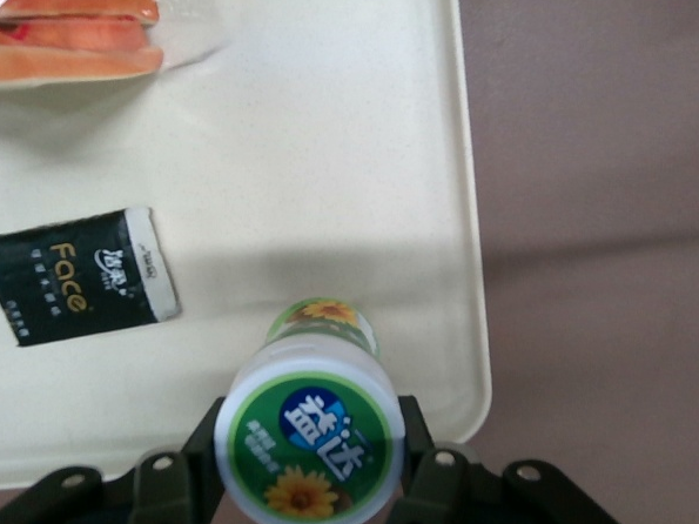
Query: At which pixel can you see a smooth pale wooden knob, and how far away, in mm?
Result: I can't find the smooth pale wooden knob in this picture.
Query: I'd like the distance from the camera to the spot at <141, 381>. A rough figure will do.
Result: The spot at <141, 381> is at a depth of 242 mm.
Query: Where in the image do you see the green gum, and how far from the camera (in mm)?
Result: <310, 445>, 122 mm
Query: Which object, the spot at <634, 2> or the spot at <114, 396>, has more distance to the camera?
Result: Of the spot at <634, 2> and the spot at <114, 396>, the more remote from the camera is the spot at <114, 396>.
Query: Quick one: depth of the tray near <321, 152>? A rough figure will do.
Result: The tray near <321, 152> has a depth from the camera of 211 mm.
